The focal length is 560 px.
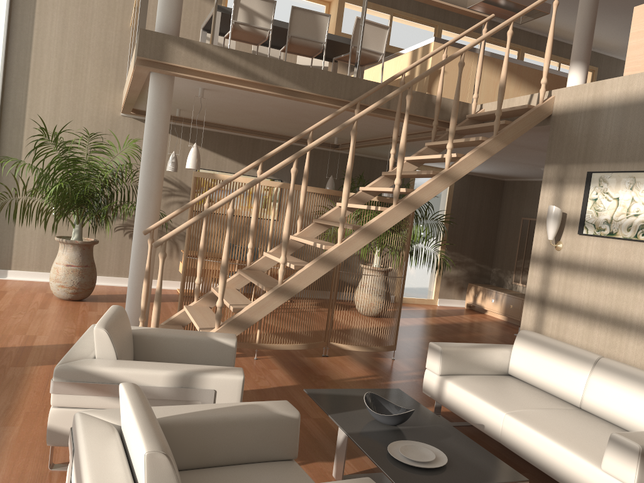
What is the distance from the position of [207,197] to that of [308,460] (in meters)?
2.35

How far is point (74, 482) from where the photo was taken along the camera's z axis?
1.86 metres

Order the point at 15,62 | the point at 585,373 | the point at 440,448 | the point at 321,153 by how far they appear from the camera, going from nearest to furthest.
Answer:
1. the point at 440,448
2. the point at 585,373
3. the point at 15,62
4. the point at 321,153

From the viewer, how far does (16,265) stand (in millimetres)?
7409

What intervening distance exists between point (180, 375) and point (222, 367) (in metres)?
0.24

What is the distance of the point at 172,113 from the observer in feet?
25.0

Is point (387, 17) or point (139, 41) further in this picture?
point (387, 17)

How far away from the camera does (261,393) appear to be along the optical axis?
426 cm

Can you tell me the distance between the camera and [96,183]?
652 centimetres

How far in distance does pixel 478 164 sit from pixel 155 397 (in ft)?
10.1

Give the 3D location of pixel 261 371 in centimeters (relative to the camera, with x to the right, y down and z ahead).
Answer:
(-52, 112, 480)

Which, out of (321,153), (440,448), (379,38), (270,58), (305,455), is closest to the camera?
(440,448)

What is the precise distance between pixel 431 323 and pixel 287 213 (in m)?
4.71

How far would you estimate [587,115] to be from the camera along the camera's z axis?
437 centimetres

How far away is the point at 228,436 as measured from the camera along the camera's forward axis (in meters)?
2.24

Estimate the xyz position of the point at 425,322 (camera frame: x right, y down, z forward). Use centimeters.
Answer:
(150, 118, 807)

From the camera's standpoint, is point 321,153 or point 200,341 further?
point 321,153

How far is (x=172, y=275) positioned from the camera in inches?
322

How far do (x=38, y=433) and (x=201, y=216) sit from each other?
1.60 m

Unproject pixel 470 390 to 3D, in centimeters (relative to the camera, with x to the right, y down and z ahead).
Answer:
(99, 99, 370)

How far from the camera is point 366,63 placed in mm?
6335

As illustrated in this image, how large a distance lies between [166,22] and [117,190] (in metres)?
2.93

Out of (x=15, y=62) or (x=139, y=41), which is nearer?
(x=139, y=41)
